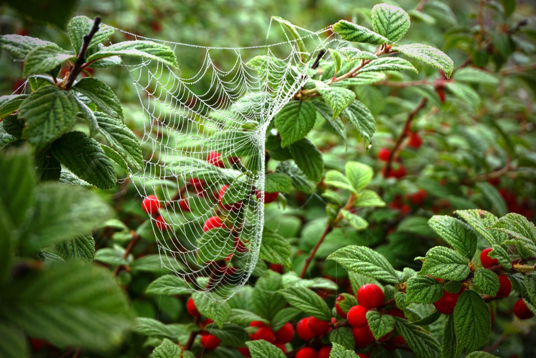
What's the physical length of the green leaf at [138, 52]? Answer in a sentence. Measured end to end, the green leaf at [138, 52] is approximately 1.8 in.
